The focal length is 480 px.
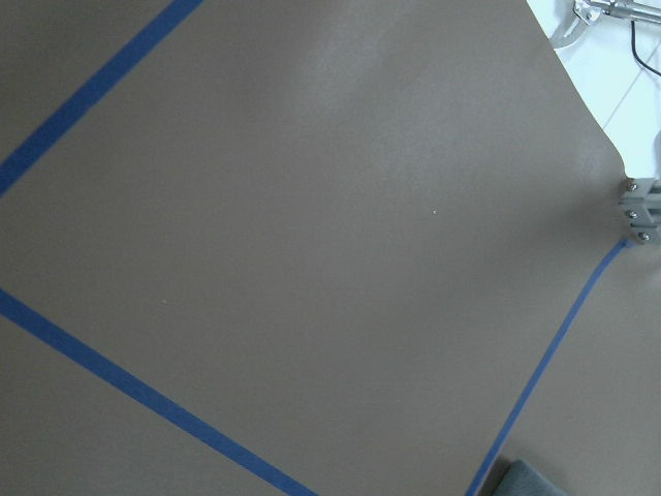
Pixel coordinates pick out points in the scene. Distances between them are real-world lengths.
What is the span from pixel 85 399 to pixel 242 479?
0.370ft

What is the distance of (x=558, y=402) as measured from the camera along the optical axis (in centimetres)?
45.2

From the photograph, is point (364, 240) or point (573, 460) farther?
point (573, 460)

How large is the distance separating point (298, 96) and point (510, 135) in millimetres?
190

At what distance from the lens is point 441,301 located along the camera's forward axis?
0.38m

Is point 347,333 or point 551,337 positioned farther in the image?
point 551,337

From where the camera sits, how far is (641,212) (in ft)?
1.46

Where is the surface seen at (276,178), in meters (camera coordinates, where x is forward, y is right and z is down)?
(0.304, -0.034, -0.046)

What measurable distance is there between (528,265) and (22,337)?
1.227 feet

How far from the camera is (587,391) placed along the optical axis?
0.47m

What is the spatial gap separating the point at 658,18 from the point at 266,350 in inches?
23.96

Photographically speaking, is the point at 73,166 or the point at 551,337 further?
the point at 551,337

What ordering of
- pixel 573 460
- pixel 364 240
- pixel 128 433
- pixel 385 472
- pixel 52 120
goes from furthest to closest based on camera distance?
pixel 573 460 → pixel 385 472 → pixel 364 240 → pixel 128 433 → pixel 52 120

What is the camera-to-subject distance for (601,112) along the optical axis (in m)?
0.60

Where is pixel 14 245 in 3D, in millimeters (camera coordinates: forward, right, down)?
(242, -160, -2)

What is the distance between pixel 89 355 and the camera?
0.860 ft

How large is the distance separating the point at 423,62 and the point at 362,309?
184mm

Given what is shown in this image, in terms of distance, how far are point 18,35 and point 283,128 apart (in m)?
0.14

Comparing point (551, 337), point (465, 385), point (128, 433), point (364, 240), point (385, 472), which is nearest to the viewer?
point (128, 433)

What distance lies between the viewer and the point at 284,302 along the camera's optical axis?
1.030 feet

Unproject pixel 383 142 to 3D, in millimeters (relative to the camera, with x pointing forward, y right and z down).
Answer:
(338, 38, -76)

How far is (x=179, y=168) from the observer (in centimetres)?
27.6

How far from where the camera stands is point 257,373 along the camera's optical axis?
1.015 feet
